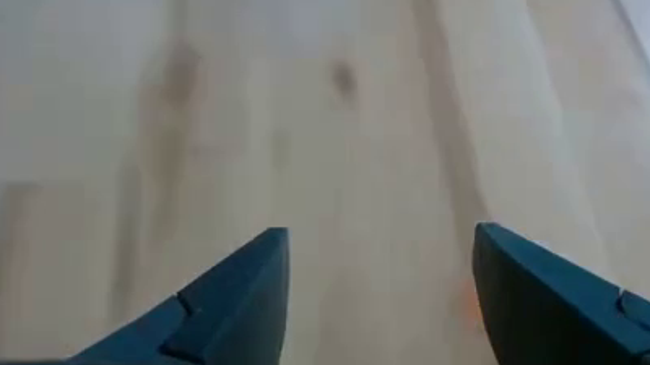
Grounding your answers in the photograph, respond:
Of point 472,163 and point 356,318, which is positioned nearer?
point 356,318

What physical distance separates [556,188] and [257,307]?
0.163 m

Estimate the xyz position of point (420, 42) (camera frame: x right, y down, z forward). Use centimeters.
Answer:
(4.3, -6.3, 23.4)

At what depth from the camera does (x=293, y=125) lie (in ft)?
0.690

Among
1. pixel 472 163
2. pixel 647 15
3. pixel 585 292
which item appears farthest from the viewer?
pixel 647 15

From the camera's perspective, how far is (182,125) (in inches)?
8.14

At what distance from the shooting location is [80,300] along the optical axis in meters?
0.175

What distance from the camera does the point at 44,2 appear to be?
0.229 meters

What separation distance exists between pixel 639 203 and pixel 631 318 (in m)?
0.163

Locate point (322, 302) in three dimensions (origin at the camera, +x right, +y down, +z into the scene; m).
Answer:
(-0.001, 0.041, 0.180)

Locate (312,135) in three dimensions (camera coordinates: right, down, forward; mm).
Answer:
(-5, -19, 209)

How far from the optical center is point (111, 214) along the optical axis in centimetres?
18.9

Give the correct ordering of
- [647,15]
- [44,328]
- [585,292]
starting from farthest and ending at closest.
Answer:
1. [647,15]
2. [44,328]
3. [585,292]

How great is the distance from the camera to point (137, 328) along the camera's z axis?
6.7 centimetres

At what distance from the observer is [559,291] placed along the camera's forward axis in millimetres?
75

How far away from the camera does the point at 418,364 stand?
174 mm

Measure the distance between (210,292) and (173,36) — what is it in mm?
176

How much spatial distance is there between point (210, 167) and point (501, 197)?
0.112 meters

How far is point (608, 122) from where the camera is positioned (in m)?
0.222

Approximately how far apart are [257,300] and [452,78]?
0.565 feet

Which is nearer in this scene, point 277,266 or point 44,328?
point 277,266
